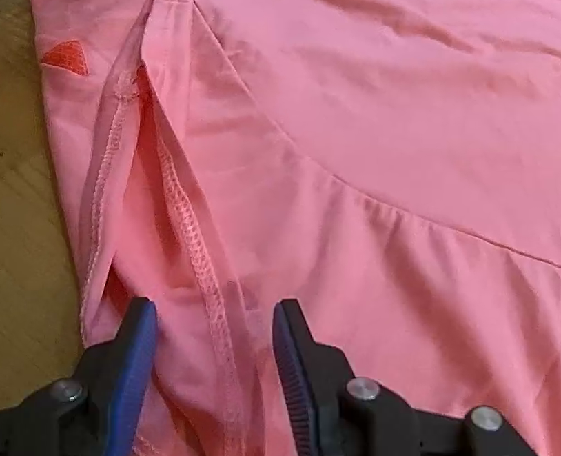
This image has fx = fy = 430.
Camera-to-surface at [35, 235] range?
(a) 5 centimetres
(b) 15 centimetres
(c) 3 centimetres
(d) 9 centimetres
b
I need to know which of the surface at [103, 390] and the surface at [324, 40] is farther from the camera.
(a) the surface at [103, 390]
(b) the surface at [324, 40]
b
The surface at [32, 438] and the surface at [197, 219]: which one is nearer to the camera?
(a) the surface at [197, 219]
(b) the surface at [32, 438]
b
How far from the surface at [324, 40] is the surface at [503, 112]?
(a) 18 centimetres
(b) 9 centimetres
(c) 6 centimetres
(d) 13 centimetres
b
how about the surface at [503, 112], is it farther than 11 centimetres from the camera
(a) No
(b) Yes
b
